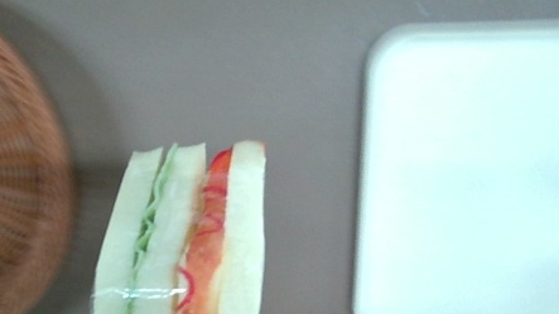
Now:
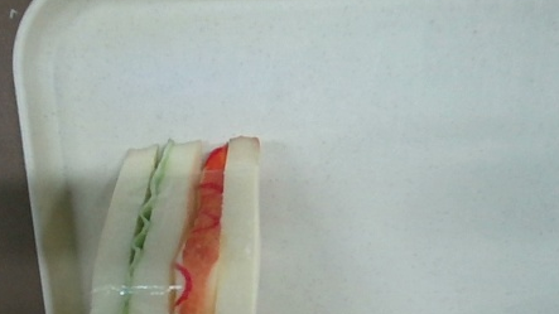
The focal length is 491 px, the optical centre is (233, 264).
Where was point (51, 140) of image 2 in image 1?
[377, 107]
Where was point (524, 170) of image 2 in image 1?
out of view
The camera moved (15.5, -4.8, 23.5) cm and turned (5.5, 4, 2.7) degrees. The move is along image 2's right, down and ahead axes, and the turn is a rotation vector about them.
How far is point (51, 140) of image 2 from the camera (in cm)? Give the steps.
In image 1: (377, 107)
Lens distortion: small
With the camera's turn undone = (377, 107) rotated by (-5.5, -4, -2.7) degrees = (331, 154)
Parallax in x = 331 - 51 = 280 px
Pixels from centre = 331 - 233 = 98 px
Depth = (focal length * move right - pixels from centre * move ahead) / parallax = (491 * 15.5 - 98 * 23.5) / 280 = (7610.5 - 2303) / 280 = 5307.5 / 280 = 19.0 cm
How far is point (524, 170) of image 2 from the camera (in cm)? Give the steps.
In image 1: out of view, so can't triangulate
Depth: about 19.3 cm
